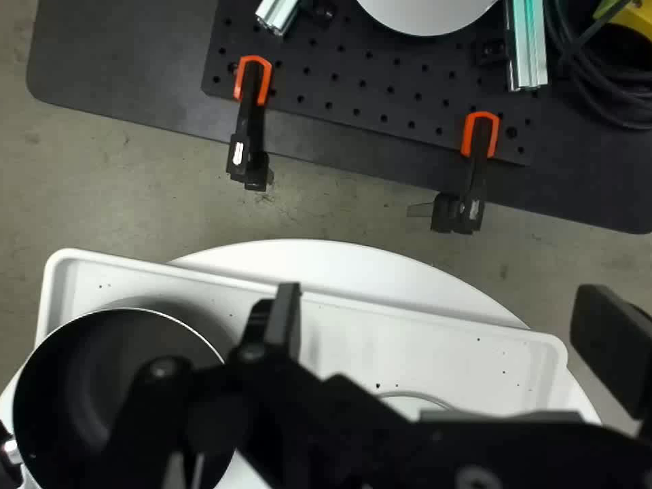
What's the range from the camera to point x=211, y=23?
Approximately 0.47m

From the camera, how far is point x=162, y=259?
Approximately 1.55m

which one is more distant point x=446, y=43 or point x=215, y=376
Point x=446, y=43

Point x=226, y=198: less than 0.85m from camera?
No

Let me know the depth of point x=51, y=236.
Approximately 1.57m

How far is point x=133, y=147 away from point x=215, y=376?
Approximately 1.55m

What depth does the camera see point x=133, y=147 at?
Approximately 1.53m

